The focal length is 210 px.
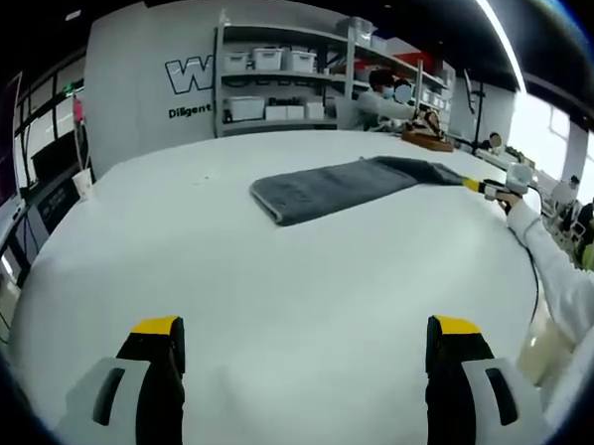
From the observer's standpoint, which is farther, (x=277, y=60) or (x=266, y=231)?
(x=277, y=60)

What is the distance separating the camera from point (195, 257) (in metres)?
0.23

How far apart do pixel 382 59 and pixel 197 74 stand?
258.6 cm

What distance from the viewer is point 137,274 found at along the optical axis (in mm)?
198

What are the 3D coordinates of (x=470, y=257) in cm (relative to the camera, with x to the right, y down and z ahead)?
(25.3, 5.0, 22.8)

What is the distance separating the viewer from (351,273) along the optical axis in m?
0.22

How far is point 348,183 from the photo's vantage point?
1.324 ft

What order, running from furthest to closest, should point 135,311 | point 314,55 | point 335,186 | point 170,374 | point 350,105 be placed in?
1. point 314,55
2. point 350,105
3. point 335,186
4. point 135,311
5. point 170,374

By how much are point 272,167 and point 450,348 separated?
508mm

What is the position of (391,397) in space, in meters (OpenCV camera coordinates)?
(0.068, 0.128, 0.102)

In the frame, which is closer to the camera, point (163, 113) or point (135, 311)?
point (135, 311)

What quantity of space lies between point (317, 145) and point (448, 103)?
446.3 centimetres

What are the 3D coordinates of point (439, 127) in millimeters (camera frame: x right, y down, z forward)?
(928, -631, 1047)

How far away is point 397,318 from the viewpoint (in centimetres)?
16.4

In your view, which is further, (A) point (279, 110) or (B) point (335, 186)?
(A) point (279, 110)

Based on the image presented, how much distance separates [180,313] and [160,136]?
266.3 centimetres

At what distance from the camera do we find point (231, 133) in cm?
237.7

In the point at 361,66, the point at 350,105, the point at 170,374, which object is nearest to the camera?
the point at 170,374

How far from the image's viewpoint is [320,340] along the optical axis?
0.498 feet

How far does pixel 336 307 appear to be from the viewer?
0.590ft

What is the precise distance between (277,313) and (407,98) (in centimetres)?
245.7

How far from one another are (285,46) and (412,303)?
3072 mm

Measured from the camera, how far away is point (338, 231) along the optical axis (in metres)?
0.28
